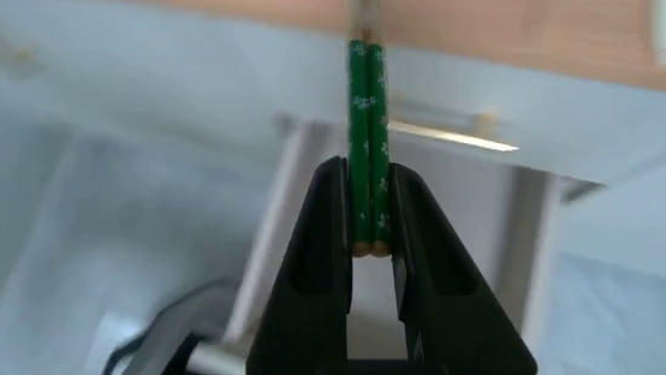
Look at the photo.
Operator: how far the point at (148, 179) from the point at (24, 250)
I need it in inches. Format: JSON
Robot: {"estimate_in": 16.2}
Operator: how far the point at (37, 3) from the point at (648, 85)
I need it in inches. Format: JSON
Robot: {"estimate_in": 21.1}
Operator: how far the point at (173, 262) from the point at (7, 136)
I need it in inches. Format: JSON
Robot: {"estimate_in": 21.1}
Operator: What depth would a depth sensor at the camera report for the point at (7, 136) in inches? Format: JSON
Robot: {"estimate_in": 40.5}
